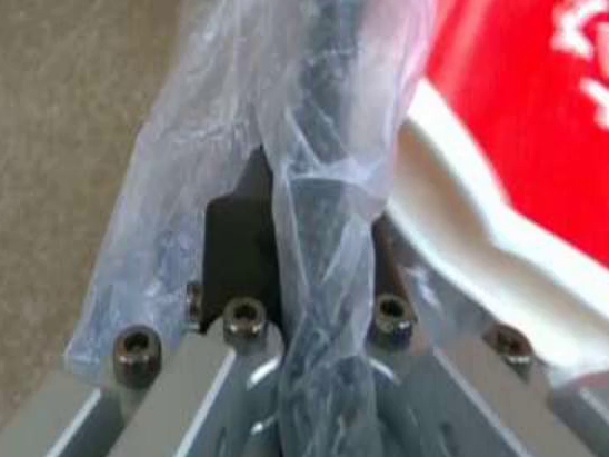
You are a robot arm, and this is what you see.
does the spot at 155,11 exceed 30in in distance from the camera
No
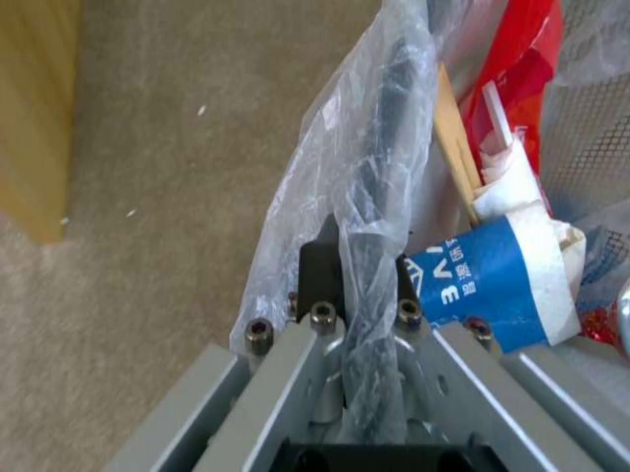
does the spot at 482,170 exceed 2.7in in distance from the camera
Yes
